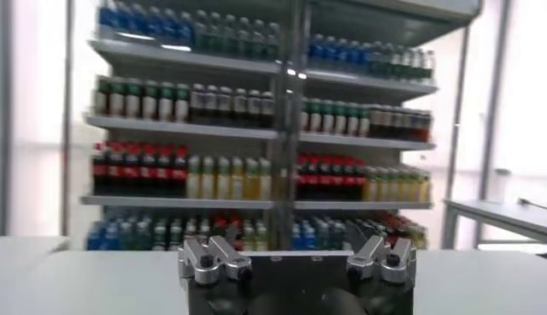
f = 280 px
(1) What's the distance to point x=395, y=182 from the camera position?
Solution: about 1251 millimeters
